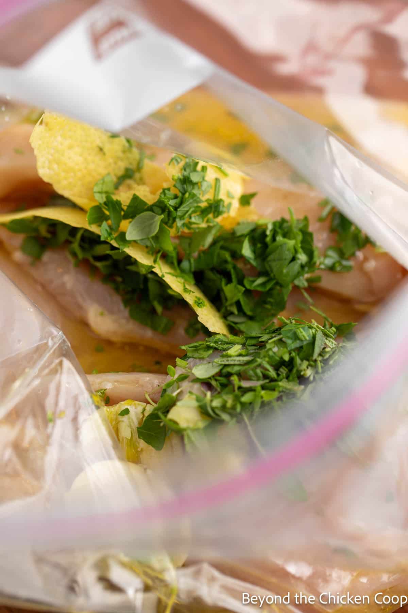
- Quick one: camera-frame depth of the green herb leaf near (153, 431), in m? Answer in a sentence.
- I'd say 0.202 m.
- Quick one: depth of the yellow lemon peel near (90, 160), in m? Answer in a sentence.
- I'd say 0.247 m.
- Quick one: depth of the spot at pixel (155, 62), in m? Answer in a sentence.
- I'd say 0.264 m.
